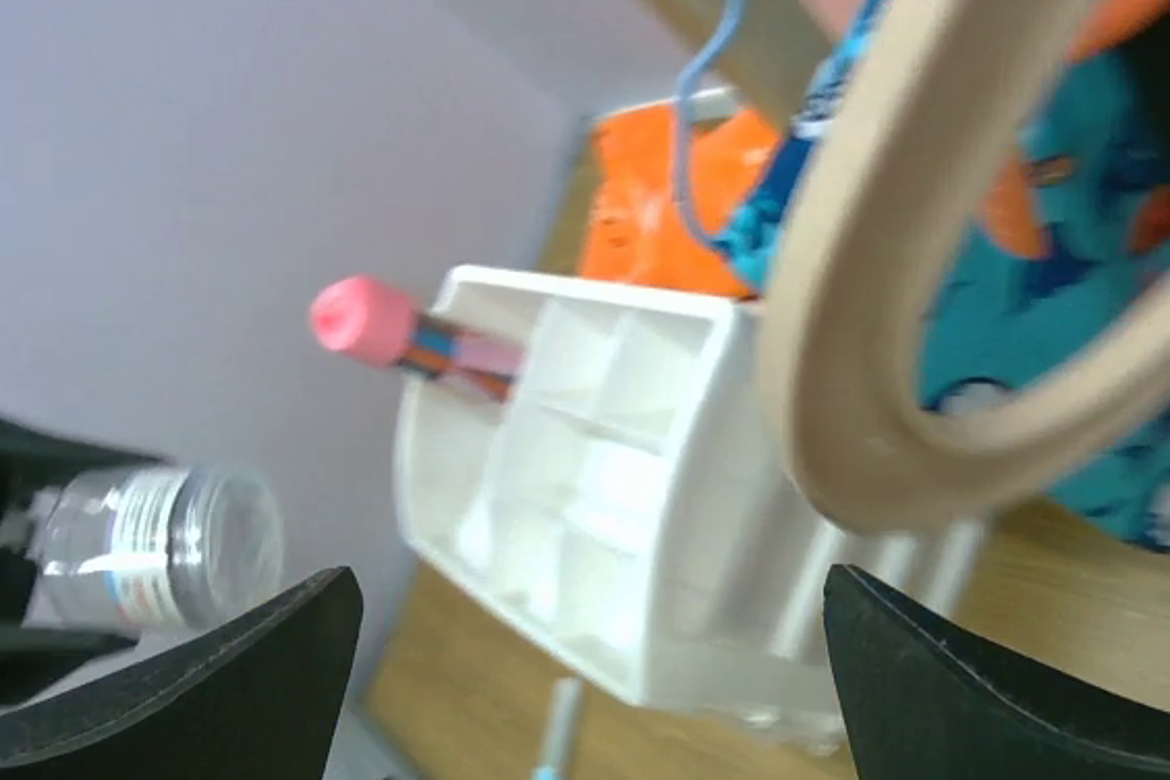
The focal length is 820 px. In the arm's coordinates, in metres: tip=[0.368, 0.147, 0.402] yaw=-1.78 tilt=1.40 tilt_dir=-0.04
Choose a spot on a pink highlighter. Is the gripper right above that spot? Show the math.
Pink highlighter: pixel (364, 320)
Spot straight below the gripper: (1153, 761)
Error right in the picture ≈ -0.214 m
Error up in the picture ≈ 0.201 m
Picture right, in the arm's axes = (cos(yaw), sin(yaw)) = (cos(-1.78), sin(-1.78)) = (-0.208, -0.978)
Picture up, in the arm's axes = (-sin(yaw), cos(yaw)) = (0.978, -0.208)
Move = error right * picture right + error up * picture up = -0.214 * (-0.208, -0.978) + 0.201 * (0.978, -0.208) = (0.241, 0.167) m
New position = tip + move = (0.368, 0.147) + (0.241, 0.167) = (0.609, 0.314) m
Distance to move = sqrt(0.241^2 + 0.167^2) = 0.293 m
Lined up (within 0.02 m)? 0.293 >= 0.02, so no
